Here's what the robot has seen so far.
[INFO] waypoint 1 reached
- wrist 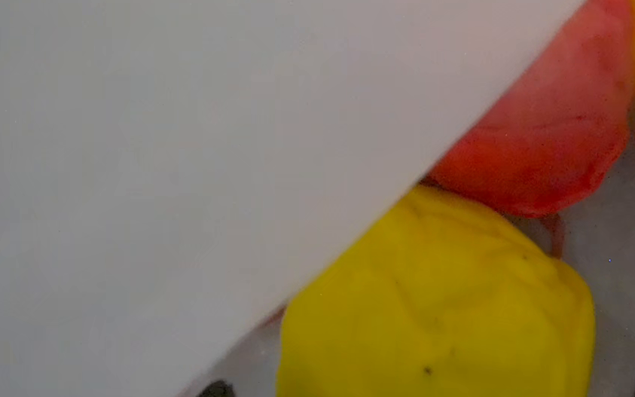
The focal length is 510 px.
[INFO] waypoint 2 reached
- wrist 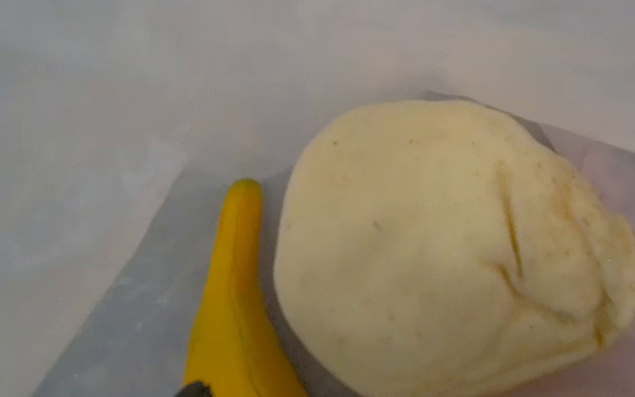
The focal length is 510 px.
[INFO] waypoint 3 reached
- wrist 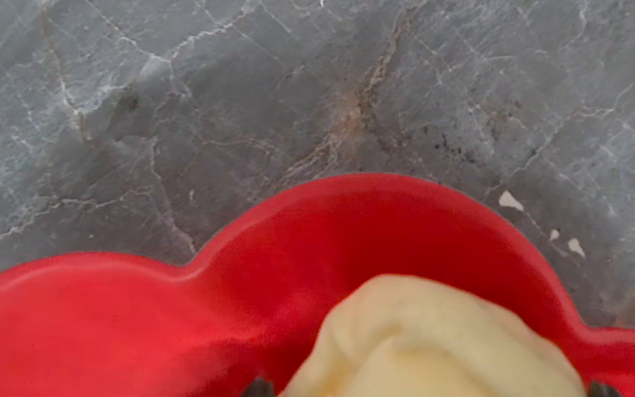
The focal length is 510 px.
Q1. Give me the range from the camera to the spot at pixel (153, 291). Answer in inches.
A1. ~5.0 in

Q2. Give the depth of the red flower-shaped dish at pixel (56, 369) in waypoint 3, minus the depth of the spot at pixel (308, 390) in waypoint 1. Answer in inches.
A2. 1.4 in

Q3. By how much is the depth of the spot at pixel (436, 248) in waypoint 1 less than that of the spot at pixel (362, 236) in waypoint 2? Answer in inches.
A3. 1.9 in

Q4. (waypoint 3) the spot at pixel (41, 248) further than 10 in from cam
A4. nope

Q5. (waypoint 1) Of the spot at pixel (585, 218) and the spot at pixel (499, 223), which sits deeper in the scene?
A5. the spot at pixel (585, 218)

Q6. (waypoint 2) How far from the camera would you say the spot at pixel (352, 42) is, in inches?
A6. ~7.3 in

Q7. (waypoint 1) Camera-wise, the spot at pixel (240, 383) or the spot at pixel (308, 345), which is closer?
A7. the spot at pixel (308, 345)

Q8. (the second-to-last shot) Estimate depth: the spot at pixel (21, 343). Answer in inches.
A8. ~8.3 in

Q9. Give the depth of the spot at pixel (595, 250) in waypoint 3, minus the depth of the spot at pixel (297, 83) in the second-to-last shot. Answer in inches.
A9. -1.7 in

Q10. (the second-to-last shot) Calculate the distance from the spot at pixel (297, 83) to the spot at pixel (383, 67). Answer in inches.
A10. ~1.3 in

